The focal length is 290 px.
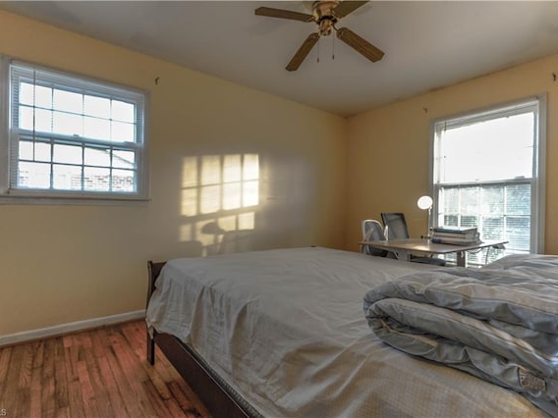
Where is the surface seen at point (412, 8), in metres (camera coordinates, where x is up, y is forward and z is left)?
(1.48, 2.14, -0.98)

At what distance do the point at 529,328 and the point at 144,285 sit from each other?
2.93 m

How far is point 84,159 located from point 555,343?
10.1ft

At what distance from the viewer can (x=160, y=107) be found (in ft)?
9.57

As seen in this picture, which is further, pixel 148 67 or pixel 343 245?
pixel 343 245

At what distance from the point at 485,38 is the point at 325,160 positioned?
232cm

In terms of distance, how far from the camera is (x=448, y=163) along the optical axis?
3.46 m

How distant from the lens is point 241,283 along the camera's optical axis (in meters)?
1.33

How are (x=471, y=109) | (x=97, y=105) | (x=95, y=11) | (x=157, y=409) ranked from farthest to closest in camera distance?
1. (x=471, y=109)
2. (x=97, y=105)
3. (x=95, y=11)
4. (x=157, y=409)

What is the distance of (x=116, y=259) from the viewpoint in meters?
2.68

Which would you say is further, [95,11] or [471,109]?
[471,109]

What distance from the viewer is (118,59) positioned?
270 centimetres

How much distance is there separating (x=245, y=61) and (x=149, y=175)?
148cm

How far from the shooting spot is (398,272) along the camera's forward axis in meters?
1.63

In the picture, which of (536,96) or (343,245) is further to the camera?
(343,245)

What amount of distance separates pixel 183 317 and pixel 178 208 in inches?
65.7

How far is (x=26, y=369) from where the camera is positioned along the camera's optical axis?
1875 millimetres

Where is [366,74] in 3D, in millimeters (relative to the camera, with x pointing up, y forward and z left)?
(1470, 3173, -955)

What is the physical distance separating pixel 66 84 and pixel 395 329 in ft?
10.0

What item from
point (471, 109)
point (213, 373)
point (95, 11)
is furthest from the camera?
point (471, 109)

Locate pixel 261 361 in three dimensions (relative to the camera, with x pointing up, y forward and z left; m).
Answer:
(-0.53, 1.01, 0.06)

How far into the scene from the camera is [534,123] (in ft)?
9.30

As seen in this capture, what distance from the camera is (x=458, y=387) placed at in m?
0.60
